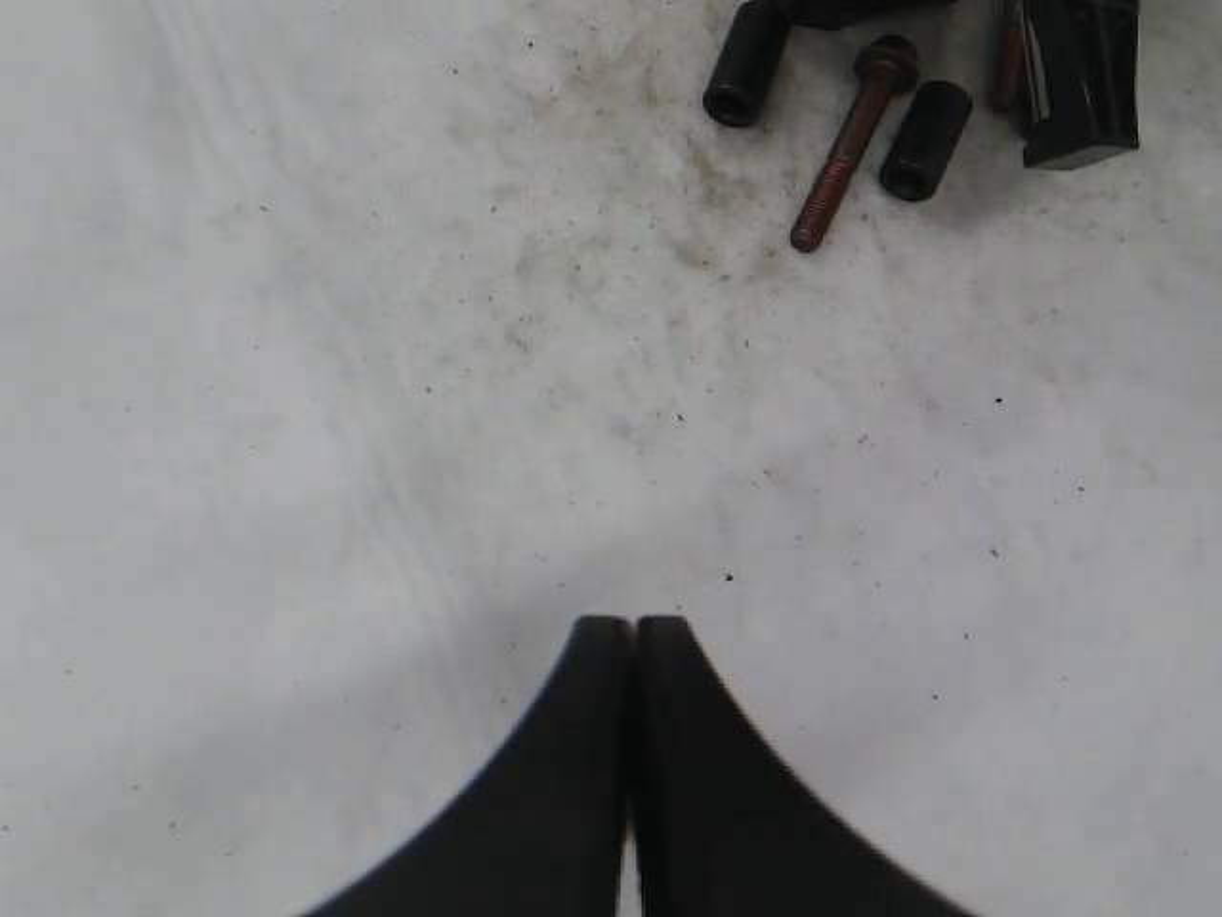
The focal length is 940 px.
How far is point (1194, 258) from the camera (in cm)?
31.1
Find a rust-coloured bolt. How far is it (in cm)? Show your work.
Position in the image: (884, 65)
Edge pixels: (821, 242), (899, 36)
Apparent size = √((899 − 821)² + (242 − 36)²) = 220 px
Physical size ≈ 7.1 cm
Depth = focal length × physical size / apparent size = 940 × 7.1 / 220 = 30.3 cm
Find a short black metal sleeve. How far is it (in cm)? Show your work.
Position in the image: (927, 138)
Edge pixels: (901, 197), (950, 85)
Apparent size = √((950 − 901)² + (197 − 85)²) = 122 px
Physical size ≈ 3.7 cm
Depth = focal length × physical size / apparent size = 940 × 3.7 / 122 = 28.5 cm
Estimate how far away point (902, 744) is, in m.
0.250
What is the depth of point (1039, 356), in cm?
29.0
